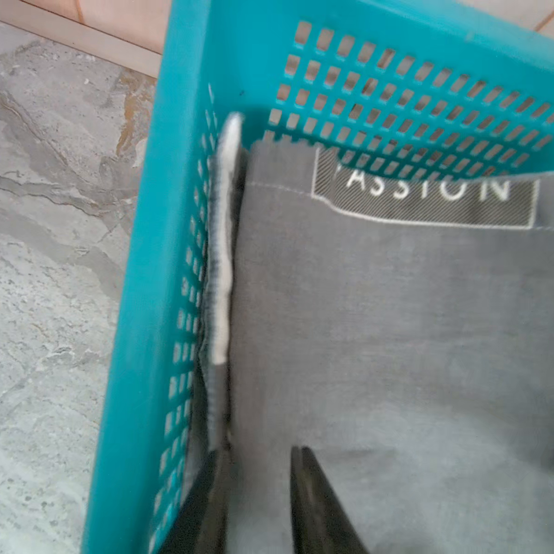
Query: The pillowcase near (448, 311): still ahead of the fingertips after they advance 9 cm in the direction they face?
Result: no
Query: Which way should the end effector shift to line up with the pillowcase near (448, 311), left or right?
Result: It's right for the pillowcase near (448, 311).
